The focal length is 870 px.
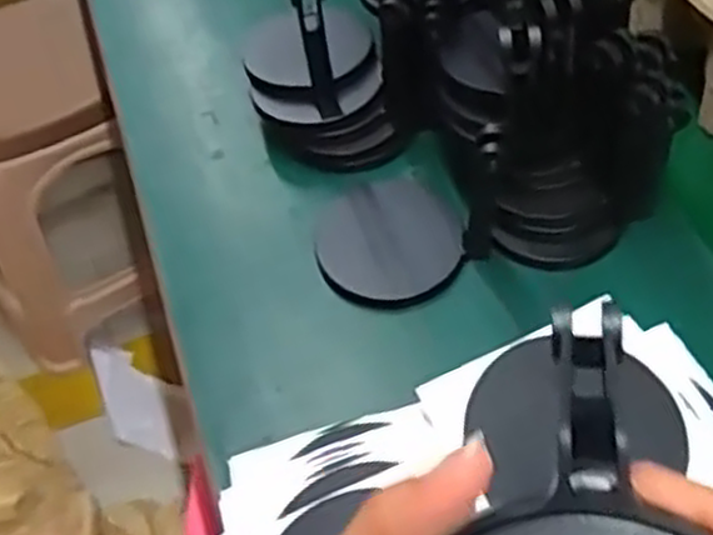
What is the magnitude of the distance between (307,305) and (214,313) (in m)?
0.06

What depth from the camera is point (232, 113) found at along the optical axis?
68.2 centimetres

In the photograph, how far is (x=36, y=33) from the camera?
50.46 inches

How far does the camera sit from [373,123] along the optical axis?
0.63m

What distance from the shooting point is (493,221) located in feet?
1.88

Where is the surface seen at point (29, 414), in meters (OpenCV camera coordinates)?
(-0.311, 0.136, 0.877)

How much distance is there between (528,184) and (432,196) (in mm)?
89

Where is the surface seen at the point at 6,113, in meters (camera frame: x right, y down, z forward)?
(-0.552, -0.248, 1.385)

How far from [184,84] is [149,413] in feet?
2.36

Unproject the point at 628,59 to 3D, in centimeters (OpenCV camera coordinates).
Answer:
(16.1, -12.3, 49.4)

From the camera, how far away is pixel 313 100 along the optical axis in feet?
2.08

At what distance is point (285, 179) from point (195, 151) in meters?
0.08

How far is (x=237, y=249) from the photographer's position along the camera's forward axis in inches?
24.32

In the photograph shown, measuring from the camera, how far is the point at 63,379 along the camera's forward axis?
137.5 centimetres

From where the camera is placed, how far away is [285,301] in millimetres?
597

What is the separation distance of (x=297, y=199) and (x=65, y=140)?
0.60 m

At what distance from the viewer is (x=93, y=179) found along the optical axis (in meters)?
1.60
